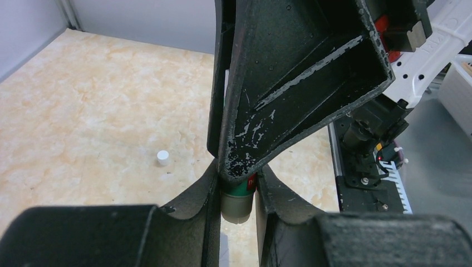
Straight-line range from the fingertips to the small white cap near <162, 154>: 11.8 inches.
